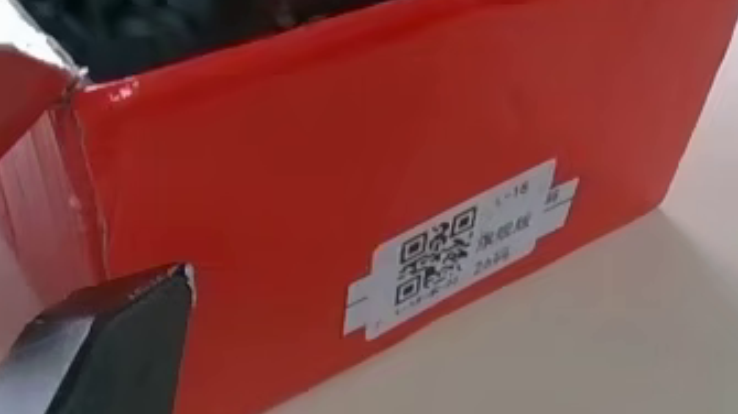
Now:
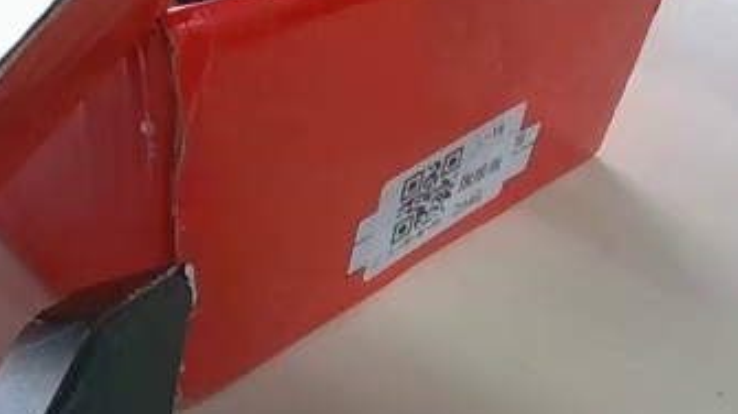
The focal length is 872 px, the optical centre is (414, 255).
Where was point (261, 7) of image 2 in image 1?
moved
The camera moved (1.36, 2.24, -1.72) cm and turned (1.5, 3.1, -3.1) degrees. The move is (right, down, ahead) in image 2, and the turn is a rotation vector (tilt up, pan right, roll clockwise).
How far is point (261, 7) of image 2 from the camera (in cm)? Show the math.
Same point in image 1: it moved, so can't triangulate
Depth by eye ≈ 10.4 cm
